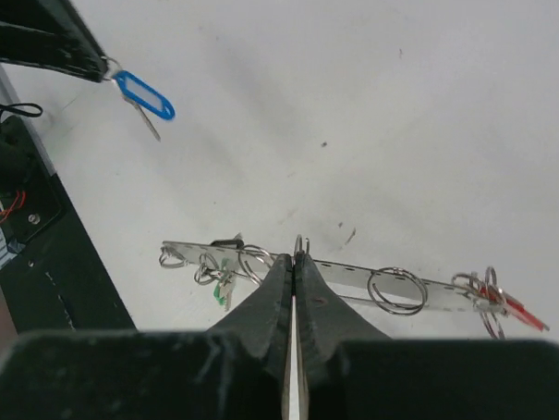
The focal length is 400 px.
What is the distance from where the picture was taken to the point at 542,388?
0.029 meters

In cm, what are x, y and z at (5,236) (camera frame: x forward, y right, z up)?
(51.7, -34.7, -3.3)

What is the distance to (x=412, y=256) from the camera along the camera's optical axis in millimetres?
363

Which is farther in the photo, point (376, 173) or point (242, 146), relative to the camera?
point (242, 146)

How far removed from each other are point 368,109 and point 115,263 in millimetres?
329

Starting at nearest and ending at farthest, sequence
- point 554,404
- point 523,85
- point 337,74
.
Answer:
point 554,404 < point 523,85 < point 337,74

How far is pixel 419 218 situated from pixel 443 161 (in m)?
0.063

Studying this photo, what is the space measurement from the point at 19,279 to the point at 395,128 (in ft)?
1.550

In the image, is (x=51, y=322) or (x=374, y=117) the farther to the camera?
(x=51, y=322)

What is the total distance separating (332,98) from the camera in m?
0.446

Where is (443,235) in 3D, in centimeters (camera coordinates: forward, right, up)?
(36.1, 15.1, -2.3)

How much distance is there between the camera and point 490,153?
1.223ft

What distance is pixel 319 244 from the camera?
394 millimetres

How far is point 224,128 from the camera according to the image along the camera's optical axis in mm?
476

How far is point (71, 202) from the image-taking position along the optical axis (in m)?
0.506

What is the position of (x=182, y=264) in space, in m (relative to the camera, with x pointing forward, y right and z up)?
(0.428, -0.102, -0.057)

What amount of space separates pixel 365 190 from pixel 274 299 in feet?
1.038

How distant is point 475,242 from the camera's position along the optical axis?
1.150ft

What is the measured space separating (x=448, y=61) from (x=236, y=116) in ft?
0.800

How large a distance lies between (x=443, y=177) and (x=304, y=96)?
18.0 cm

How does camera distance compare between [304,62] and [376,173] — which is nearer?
[376,173]

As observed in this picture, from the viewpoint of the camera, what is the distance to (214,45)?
0.525 metres

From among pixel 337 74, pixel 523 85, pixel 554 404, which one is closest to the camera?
pixel 554 404
